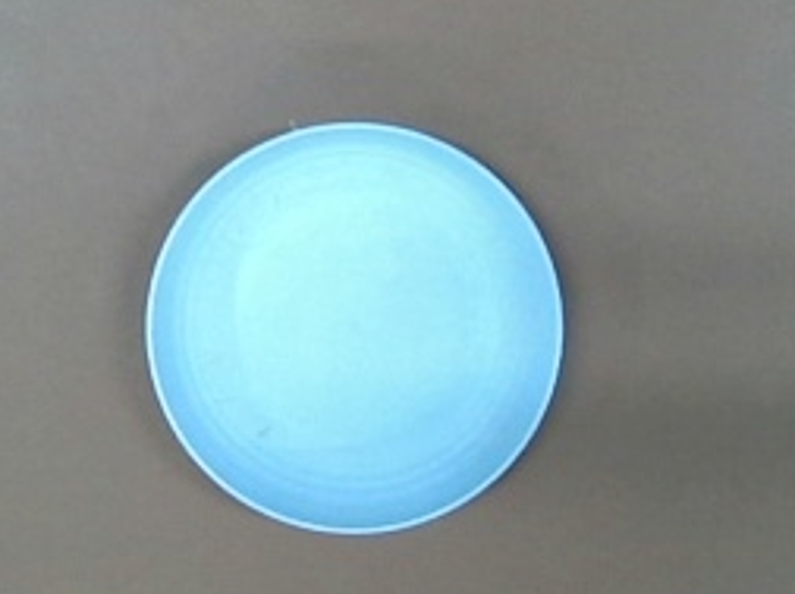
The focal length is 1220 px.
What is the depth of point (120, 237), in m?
0.605
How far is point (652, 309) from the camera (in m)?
0.606
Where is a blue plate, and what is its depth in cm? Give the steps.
Location: (353, 306)
Opposite edges: (209, 183), (500, 474)
Apparent span = √((500 - 209)² + (474 - 183)²) = 412 px
True span ≈ 19.9 cm
Distance from the camera = focal length · true span / apparent span = 1220 · 19.9 / 412 = 58.9 cm
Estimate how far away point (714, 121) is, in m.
0.597
